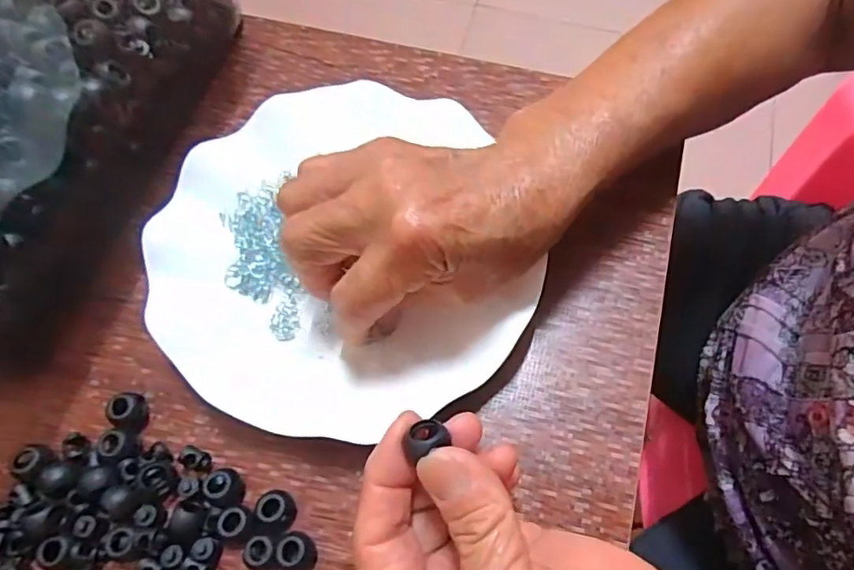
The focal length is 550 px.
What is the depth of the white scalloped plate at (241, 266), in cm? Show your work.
Edges: (143, 261), (545, 261)
Physical span ≈ 19.8 cm
Span in the image = 545 − 143 = 402 px
Depth = focal length × physical span / span in the image = 550 × 19.8 / 402 = 27.1 cm
